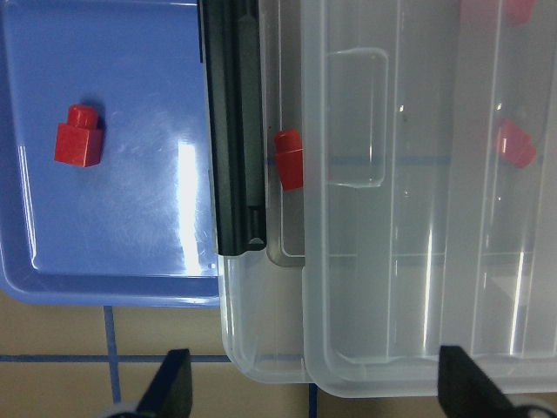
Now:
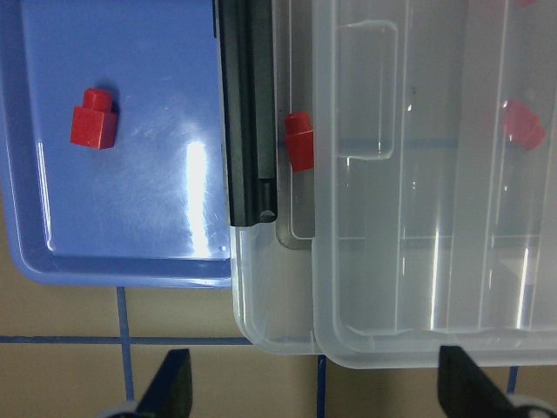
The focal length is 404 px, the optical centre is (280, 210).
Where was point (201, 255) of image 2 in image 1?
[190, 273]
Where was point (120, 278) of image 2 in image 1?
[107, 297]
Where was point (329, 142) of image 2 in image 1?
[319, 169]
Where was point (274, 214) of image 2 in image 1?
[263, 242]
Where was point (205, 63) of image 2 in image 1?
[194, 78]
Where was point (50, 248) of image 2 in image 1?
[34, 267]
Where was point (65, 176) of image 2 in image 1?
[50, 193]
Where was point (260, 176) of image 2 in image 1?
[248, 203]
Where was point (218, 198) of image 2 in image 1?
[207, 215]
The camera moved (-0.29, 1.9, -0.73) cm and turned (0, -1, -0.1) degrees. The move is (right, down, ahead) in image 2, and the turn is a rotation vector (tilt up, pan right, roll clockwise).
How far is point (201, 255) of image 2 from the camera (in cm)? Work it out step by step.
In image 1: (190, 273)
Lens distortion: small
Without the rotation = (190, 273) rotated by (0, 1, 0.1) degrees = (197, 273)
Disparity in y = 273 - 255 = 18 px
Pixels from centre = 273 - 210 = 63 px
Depth = (focal length · move down - pixels from centre · move ahead) / disparity = (404 · 1.9 - 63 · (-0.73)) / 18 = (767.6 - (-45.99)) / 18 = 813.59 / 18 = 45.2 cm
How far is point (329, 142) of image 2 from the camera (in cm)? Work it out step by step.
In image 1: (319, 169)
Lens distortion: small
Without the rotation = (319, 169) rotated by (0, 1, 0.1) degrees = (326, 169)
Disparity in y = 169 - 142 = 27 px
Pixels from centre = 169 - 210 = -41 px
Depth = (focal length · move down - pixels from centre · move ahead) / disparity = (404 · 1.9 - (-41) · (-0.73)) / 27 = (767.6 - 29.93) / 27 = 737.67 / 27 = 27.3 cm
